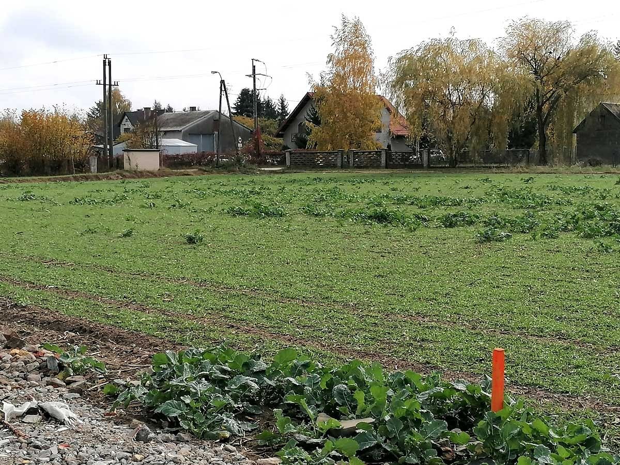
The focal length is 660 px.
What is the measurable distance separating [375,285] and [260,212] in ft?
26.8

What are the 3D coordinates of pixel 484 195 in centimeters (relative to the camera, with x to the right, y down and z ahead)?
(544, -115, 2056)

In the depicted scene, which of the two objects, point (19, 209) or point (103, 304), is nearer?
point (103, 304)

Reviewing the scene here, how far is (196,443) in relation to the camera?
3740mm

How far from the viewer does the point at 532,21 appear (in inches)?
1850

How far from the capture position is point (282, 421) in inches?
147

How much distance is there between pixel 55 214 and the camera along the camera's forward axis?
56.4ft

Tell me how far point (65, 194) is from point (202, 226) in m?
13.5

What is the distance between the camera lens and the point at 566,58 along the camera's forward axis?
150 feet

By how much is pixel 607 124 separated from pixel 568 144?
7385mm

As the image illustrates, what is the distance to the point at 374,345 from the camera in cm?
557

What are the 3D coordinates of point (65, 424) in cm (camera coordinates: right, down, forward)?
(-148, 116, 397)

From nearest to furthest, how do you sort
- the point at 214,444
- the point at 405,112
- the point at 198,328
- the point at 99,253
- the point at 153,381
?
the point at 214,444 → the point at 153,381 → the point at 198,328 → the point at 99,253 → the point at 405,112

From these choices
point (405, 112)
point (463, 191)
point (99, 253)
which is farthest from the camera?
point (405, 112)

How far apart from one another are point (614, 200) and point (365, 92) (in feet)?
122

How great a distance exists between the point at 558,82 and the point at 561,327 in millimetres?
44373

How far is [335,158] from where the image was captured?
52.2 meters

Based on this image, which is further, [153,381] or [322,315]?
[322,315]

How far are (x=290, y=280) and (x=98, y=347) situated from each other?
3015mm

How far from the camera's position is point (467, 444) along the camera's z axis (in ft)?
11.4

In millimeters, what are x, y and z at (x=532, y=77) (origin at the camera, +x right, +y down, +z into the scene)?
(15096, -10478, 44594)

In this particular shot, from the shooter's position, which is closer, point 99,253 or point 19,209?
point 99,253

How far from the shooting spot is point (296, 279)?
834 centimetres
